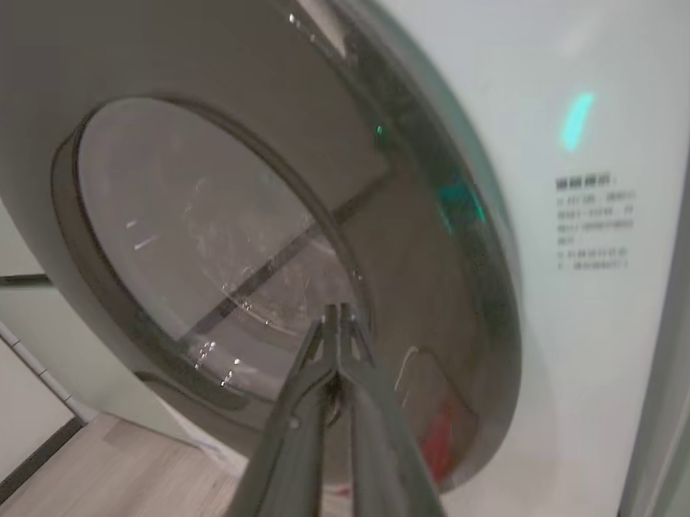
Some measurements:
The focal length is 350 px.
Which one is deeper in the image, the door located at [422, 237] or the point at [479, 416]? point at [479, 416]
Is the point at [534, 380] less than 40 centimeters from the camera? yes
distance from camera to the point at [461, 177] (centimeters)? 15.5
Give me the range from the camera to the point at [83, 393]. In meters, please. 0.857
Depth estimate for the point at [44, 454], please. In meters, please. 0.892
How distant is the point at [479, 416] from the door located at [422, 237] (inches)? 4.9
